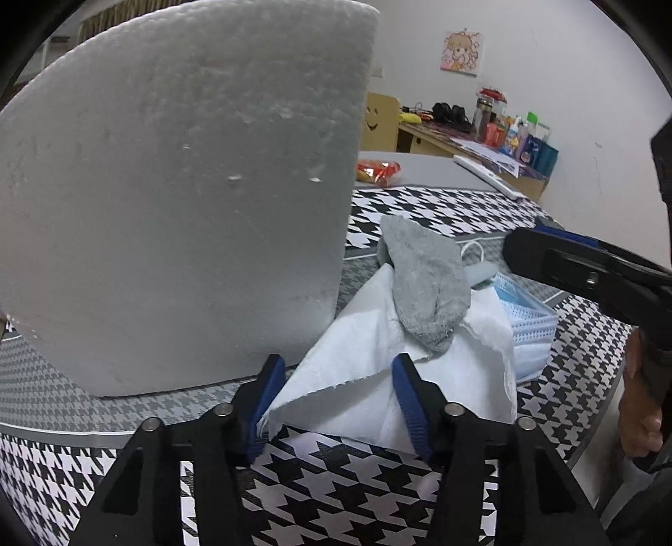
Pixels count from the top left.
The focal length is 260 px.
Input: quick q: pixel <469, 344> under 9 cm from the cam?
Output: No.
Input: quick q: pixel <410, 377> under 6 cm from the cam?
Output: No.
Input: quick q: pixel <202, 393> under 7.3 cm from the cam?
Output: No.
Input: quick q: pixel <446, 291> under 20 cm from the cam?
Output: Yes.
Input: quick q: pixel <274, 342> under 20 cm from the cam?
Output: Yes.
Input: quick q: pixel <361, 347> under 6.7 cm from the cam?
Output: No.
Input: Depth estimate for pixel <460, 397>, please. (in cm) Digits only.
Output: 12.5
